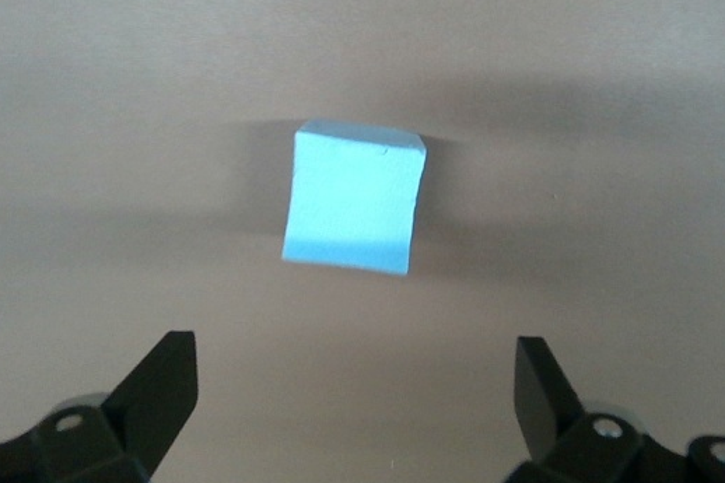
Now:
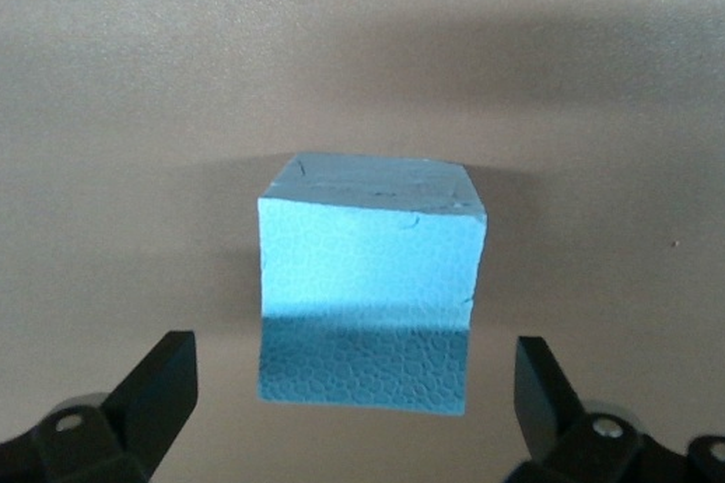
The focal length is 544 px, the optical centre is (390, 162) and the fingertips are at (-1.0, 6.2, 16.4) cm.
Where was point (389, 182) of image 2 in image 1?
[371, 135]
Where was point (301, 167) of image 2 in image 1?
[316, 125]
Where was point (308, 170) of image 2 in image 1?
[321, 126]
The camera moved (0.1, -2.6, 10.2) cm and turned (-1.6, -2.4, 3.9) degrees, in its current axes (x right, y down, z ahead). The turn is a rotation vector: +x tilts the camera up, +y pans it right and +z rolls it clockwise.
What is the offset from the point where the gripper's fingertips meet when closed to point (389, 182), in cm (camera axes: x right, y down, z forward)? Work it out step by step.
In image 1: (371, 135)
Lens distortion: small
With the camera's turn undone = (371, 135) rotated by (1.6, 2.4, -3.9) degrees = (391, 120)
Parallax in y = 120 - 182 = -62 px
Pixels from centre = 120 - 162 = -42 px
Depth = (focal length * move down - pixels from centre * move ahead) / parallax = (544 * (-2.6) - (-42) * 10.2) / (-62) = (-1414.4 - (-428.4)) / (-62) = -986 / (-62) = 15.9 cm
Right of the camera = (x - centre x) * depth / focal length = (389 - 390) * 15.9 / 544 = 0.0 cm
Down from the camera = (y - centre y) * depth / focal length = (182 - 162) * 15.9 / 544 = 0.6 cm
From the fingertips = (right, down, depth) - fingertips = (0.0, 0.6, 15.9) - (-1.0, 6.2, 16.4) = (1.0, -5.6, -0.5) cm
Would closing now pinch that exact spot? no
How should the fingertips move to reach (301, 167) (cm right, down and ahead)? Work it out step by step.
In image 1: (316, 125)
Lens distortion: small
With the camera's turn undone = (316, 125) rotated by (1.6, 2.4, -3.9) degrees = (336, 114)
Parallax in y = 114 - 167 = -53 px
Pixels from centre = 114 - 162 = -48 px
Depth = (focal length * move down - pixels from centre * move ahead) / parallax = (544 * (-2.6) - (-48) * 10.2) / (-53) = (-1414.4 - (-489.6)) / (-53) = -924.8 / (-53) = 17.4 cm
Right of the camera = (x - centre x) * depth / focal length = (301 - 390) * 17.4 / 544 = -2.8 cm
Down from the camera = (y - centre y) * depth / focal length = (167 - 162) * 17.4 / 544 = 0.2 cm
From the fingertips = (right, down, depth) - fingertips = (-2.8, 0.2, 17.4) - (-1.0, 6.2, 16.4) = (-1.8, -6.0, 1.0) cm
Would closing now pinch that exact spot? no
